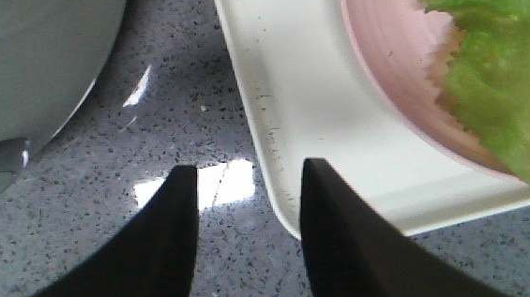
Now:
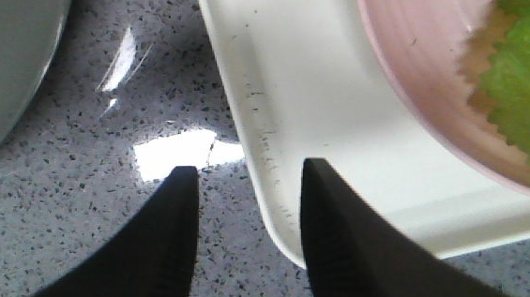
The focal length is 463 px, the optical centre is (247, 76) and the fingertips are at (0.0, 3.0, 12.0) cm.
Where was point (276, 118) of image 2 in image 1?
[281, 117]
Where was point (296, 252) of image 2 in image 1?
[297, 230]
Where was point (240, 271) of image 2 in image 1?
[249, 249]
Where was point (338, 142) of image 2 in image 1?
[332, 136]
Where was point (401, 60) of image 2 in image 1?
[380, 67]
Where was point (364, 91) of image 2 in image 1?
[353, 94]
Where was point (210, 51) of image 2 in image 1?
[228, 60]
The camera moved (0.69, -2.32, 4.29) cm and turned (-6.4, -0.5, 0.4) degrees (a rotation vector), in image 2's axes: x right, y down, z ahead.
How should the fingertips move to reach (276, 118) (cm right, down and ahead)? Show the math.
Same point in image 1: (281, 117)
Lens distortion: small
Without the rotation = (281, 117) rotated by (6.4, 0.5, -0.4) degrees = (285, 65)
Shift in y = 65 − 118 = -53 px
Pixels from centre = 65 − 76 = -11 px
Depth = (focal length × move down − pixels from centre × move ahead) / shift = (463 × (-2.32) − (-11) × 4.29) / (-53) = (-1074.16 − (-47.19)) / (-53) = -1026.97 / (-53) = 19.4 cm
Right of the camera = (x − centre x) × depth / focal length = (276 − 247) × 19.4 / 463 = 1.2 cm
Down from the camera = (y − centre y) × depth / focal length = (118 − 76) × 19.4 / 463 = 1.8 cm
From the fingertips = (right, down, depth) − fingertips = (1.2, 1.8, 19.4) − (0.0, 3.0, 12.0) = (1.2, -1.2, 7.4) cm
Would the fingertips close on that exact spot? no
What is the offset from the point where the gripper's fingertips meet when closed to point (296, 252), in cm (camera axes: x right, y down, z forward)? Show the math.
Same point in image 1: (297, 230)
Lens distortion: small
Without the rotation = (297, 230) rotated by (6.4, 0.5, -0.4) degrees = (300, 174)
Shift in y = 174 − 252 = -78 px
Pixels from centre = 174 − 76 = 98 px
Depth = (focal length × move down − pixels from centre × move ahead) / shift = (463 × (-2.32) − 98 × 4.29) / (-78) = (-1074.16 − 420.42) / (-78) = -1494.58 / (-78) = 19.2 cm
Right of the camera = (x − centre x) × depth / focal length = (296 − 247) × 19.2 / 463 = 2.0 cm
Down from the camera = (y − centre y) × depth / focal length = (252 − 76) × 19.2 / 463 = 7.3 cm
From the fingertips = (right, down, depth) − fingertips = (2.0, 7.3, 19.2) − (0.0, 3.0, 12.0) = (2.0, 4.3, 7.2) cm
Would the fingertips close on that exact spot? no
